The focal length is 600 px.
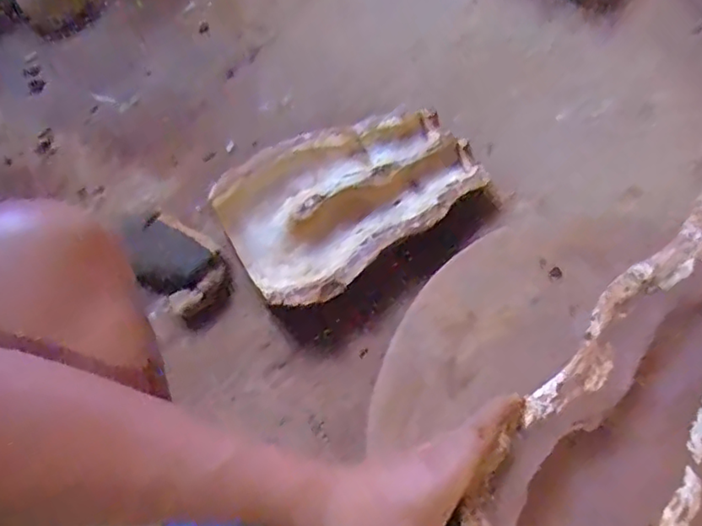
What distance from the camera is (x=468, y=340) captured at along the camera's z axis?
0.489 m

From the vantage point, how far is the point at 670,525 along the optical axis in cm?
38.2

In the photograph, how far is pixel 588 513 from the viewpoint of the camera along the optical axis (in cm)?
38.9

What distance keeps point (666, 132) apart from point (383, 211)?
18.30 inches

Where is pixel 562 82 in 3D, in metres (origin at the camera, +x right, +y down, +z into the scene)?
(0.342, -0.293, 0.976)

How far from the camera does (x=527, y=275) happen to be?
1.663 feet

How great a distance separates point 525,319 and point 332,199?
369 mm

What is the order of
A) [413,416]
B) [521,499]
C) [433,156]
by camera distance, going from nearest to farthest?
[521,499] < [413,416] < [433,156]

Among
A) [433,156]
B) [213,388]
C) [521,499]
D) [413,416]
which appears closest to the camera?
[521,499]

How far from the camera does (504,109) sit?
95.8 centimetres

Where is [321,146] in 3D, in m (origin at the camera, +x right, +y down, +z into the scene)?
(-0.040, -0.161, 0.831)

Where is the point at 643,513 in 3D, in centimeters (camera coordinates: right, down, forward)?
(18.9, 16.2, 38.9)

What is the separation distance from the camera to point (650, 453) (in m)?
0.410

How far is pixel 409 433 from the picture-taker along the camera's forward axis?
467 mm

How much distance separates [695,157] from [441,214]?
1.361 ft

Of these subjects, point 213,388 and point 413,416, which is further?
point 213,388

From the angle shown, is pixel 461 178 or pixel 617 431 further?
pixel 461 178

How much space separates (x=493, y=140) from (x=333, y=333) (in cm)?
40.8

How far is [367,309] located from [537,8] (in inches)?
24.35

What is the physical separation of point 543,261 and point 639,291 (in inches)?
3.26

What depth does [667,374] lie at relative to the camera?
43.3 centimetres

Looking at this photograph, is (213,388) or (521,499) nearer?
(521,499)

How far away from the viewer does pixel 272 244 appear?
0.801 metres
